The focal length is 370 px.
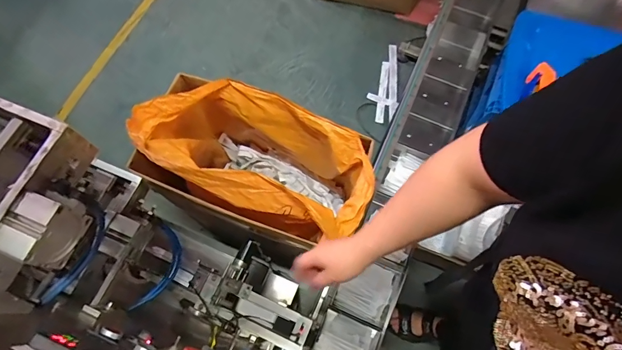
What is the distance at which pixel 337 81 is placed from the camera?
5.237ft

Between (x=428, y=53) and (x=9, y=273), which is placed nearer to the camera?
(x=9, y=273)

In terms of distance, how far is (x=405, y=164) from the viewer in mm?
1010

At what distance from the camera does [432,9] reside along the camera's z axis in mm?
1690

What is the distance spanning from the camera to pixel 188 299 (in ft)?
2.819

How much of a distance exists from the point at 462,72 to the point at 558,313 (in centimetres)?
104.6

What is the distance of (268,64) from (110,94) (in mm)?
673

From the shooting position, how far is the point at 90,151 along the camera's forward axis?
0.527 m

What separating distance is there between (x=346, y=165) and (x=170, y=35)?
4.144ft

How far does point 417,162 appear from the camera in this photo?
1.011 m

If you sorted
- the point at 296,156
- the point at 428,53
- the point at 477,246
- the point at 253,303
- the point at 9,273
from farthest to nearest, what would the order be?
1. the point at 428,53
2. the point at 477,246
3. the point at 296,156
4. the point at 253,303
5. the point at 9,273

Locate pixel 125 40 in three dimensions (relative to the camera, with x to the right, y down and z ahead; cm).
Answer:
(-80.9, -58.4, 161.0)

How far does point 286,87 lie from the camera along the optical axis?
1.521 m

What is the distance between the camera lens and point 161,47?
65.00 inches

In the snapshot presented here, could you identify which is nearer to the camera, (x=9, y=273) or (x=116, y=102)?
(x=9, y=273)

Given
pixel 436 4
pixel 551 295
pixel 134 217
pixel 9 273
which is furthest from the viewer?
pixel 436 4

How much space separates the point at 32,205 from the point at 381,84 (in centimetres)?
129.0

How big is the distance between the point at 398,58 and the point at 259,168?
885 millimetres

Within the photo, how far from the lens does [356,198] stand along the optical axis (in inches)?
28.76

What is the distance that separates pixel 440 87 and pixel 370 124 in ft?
1.125

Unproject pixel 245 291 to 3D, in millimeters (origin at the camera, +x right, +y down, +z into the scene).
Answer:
(-147, 263, 836)

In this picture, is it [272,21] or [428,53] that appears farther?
[272,21]

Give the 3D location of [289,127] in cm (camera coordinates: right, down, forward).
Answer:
(-4.9, -11.2, 86.2)
